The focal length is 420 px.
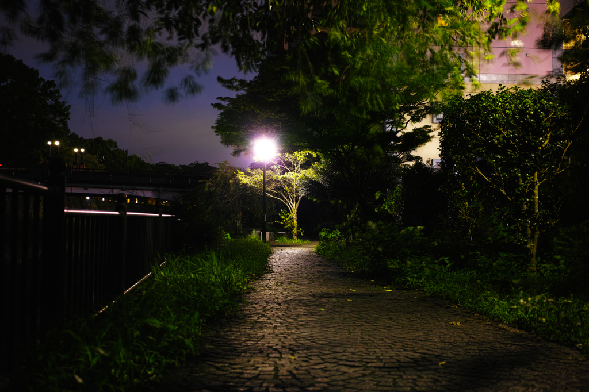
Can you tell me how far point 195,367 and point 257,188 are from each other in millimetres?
28025

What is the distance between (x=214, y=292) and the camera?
628cm

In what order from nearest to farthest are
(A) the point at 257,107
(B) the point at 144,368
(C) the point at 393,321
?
1. (B) the point at 144,368
2. (C) the point at 393,321
3. (A) the point at 257,107

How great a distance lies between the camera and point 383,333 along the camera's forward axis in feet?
16.0

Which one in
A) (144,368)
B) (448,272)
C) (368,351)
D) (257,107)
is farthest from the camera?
(257,107)

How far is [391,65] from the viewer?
811 centimetres

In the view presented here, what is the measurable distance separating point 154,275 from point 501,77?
2853cm

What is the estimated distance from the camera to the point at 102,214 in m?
4.98

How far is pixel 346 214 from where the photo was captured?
18438 millimetres

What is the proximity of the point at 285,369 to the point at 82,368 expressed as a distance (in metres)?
1.62

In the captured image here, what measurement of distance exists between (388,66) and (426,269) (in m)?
4.10

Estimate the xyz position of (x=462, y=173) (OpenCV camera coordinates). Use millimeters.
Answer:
(3520, -475, 8750)

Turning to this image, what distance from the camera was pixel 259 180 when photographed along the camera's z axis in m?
30.6

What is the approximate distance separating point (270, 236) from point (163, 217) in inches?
717

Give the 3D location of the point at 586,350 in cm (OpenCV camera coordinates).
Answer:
(290, 154, 416)

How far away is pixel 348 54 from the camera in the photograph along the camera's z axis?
7695mm

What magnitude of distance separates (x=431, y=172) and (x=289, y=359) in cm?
926

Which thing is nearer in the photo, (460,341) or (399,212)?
(460,341)

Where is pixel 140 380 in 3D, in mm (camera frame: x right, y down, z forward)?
(-1209, 1448, 3285)

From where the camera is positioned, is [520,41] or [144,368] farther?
[520,41]

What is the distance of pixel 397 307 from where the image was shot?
632cm

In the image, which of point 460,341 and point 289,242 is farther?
point 289,242

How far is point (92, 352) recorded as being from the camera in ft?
11.0
